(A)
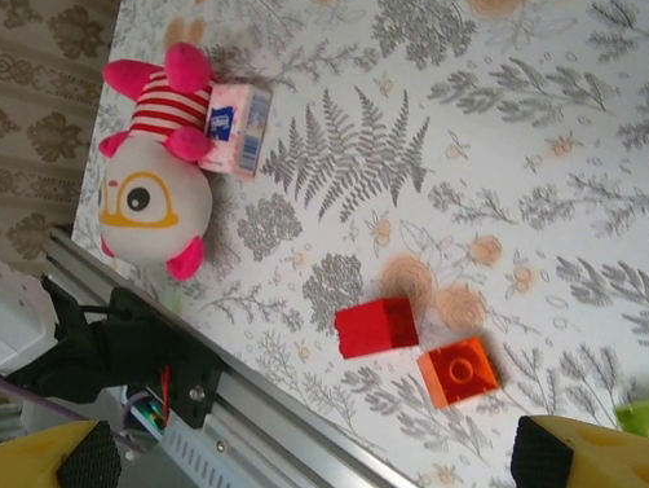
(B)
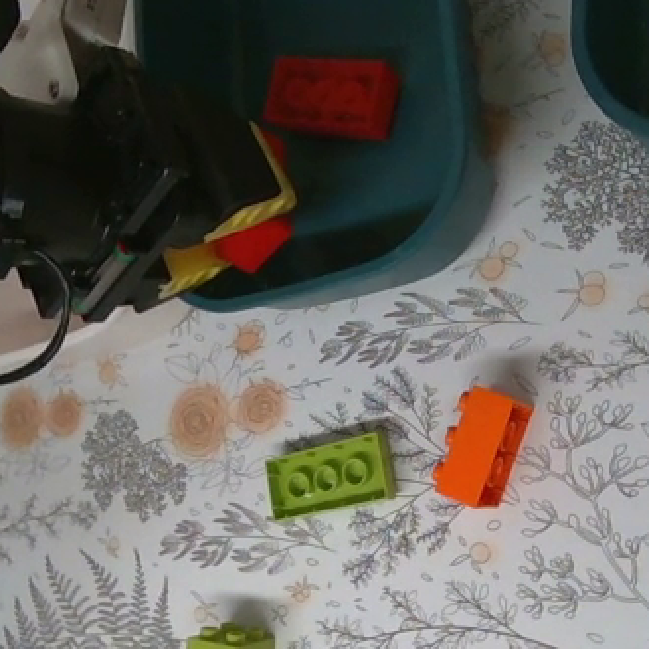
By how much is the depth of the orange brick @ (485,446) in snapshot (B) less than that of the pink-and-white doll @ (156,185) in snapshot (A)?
10.4cm.
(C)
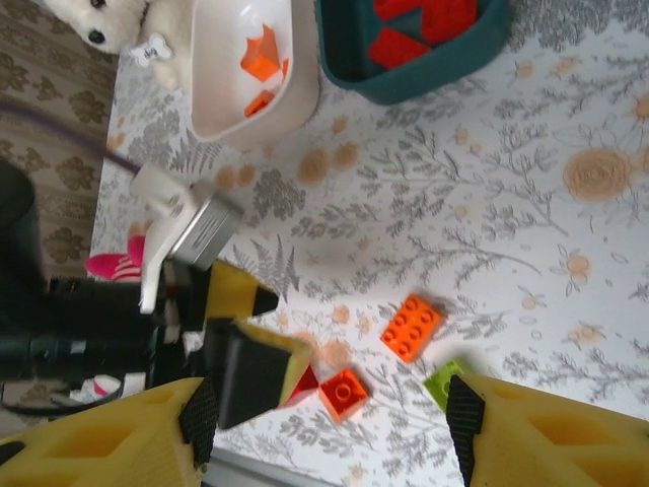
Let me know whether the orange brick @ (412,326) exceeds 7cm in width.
Nope.
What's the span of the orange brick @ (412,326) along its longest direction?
4.9cm.
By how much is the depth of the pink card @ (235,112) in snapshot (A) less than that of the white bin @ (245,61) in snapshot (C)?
7.1cm.
